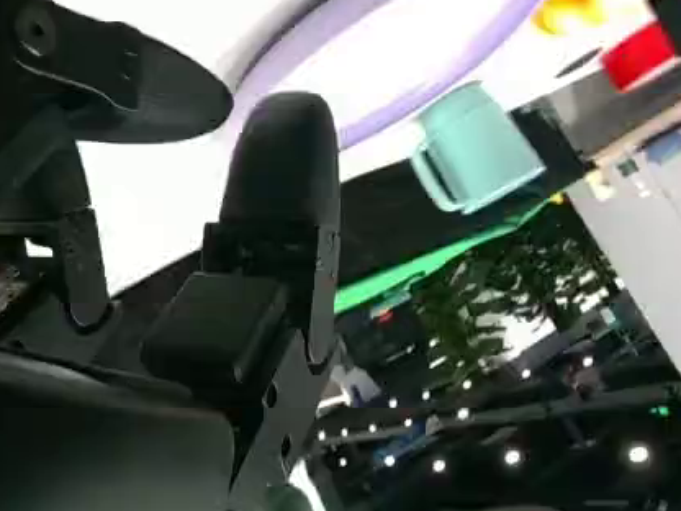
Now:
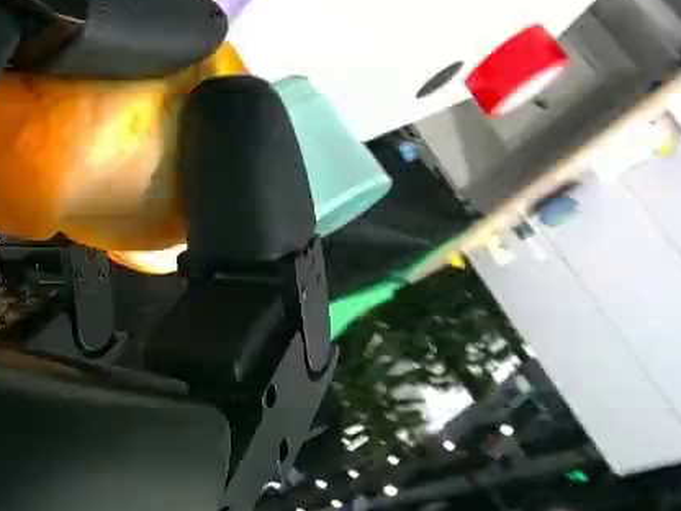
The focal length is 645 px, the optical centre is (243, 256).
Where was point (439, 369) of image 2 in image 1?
[524, 299]
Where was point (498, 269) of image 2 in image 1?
[596, 205]
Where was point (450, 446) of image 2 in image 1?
[528, 374]
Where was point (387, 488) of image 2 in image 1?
[460, 411]
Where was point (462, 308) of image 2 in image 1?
[553, 240]
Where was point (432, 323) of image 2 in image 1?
[521, 253]
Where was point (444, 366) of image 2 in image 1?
[529, 296]
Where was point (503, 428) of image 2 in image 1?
[584, 359]
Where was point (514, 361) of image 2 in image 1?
[603, 293]
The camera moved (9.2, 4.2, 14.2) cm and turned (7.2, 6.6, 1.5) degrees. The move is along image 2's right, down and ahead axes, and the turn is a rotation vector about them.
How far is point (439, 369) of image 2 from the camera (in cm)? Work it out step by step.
In image 1: (524, 299)
Lens distortion: small
With the camera's turn undone = (524, 299) rotated by (-7.2, -6.6, -1.5) degrees = (445, 372)
Parallax in x = 445 - 439 = 6 px, too small to triangulate
Depth by eye ~ 418.4 cm
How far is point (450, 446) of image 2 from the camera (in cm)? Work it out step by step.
In image 1: (528, 374)
Lens distortion: small
With the camera's turn undone = (528, 374) rotated by (-7.2, -6.6, -1.5) degrees = (454, 447)
Parallax in x = 454 - 450 = 4 px, too small to triangulate
Depth by eye ~ 464.5 cm
